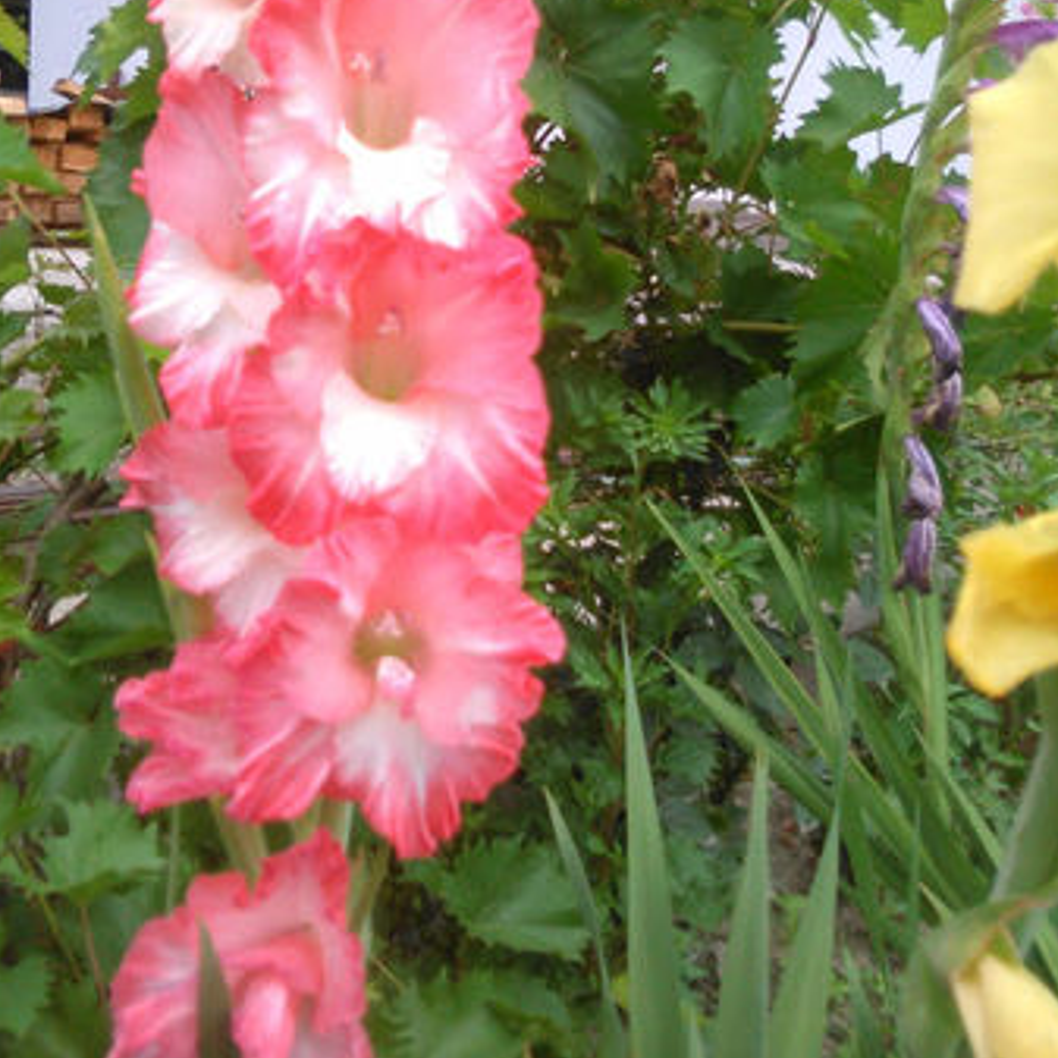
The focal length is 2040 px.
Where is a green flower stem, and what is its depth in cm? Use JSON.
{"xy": [930, 167], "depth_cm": 90.5}
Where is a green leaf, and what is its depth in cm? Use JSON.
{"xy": [594, 930], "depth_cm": 77.8}
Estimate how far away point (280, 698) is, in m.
0.591
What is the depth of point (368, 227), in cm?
59.5
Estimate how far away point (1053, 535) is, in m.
0.520
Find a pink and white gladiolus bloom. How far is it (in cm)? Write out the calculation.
Position in the image: (356, 689)
Edges: (136, 770), (557, 623)
Size in the image = sqrt((557 - 136)^2 + (770 - 623)^2) = 446 px
Physical size: about 13.1 cm
Depth = focal length * physical size / size in the image = 2040 * 13.1 / 446 = 59.9 cm
